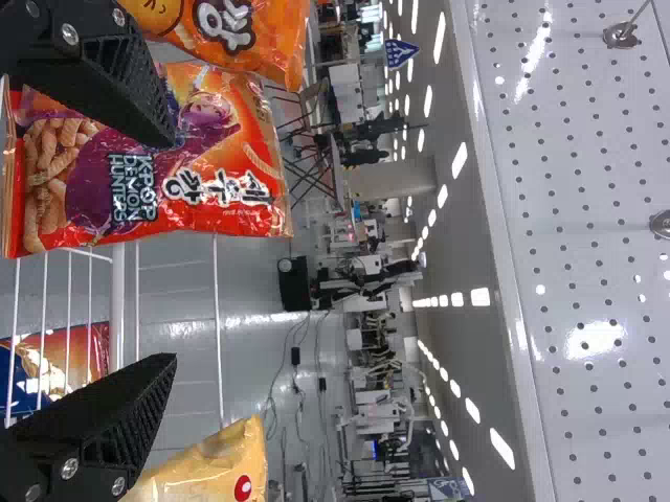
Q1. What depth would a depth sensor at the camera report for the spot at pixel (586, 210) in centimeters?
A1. Approximately 34.6 cm

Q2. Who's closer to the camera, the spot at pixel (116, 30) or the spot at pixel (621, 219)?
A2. The spot at pixel (116, 30)

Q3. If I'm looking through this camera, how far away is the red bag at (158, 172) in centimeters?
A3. Approximately 31.8 cm

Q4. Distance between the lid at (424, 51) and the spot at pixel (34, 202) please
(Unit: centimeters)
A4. No lid in this image

